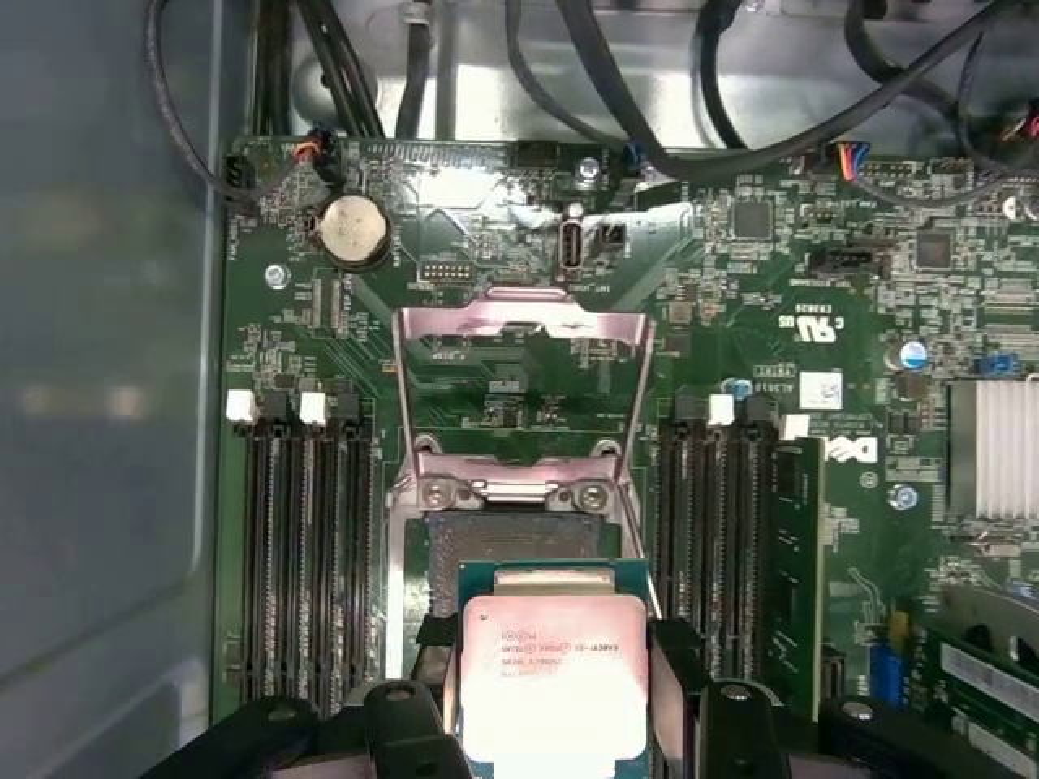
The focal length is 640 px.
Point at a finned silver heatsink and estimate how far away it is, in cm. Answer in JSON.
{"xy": [994, 426], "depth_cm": 19.3}
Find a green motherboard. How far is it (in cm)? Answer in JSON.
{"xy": [802, 299], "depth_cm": 20.3}
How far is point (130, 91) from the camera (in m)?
0.153
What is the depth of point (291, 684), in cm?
19.6
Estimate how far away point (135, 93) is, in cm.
15.4
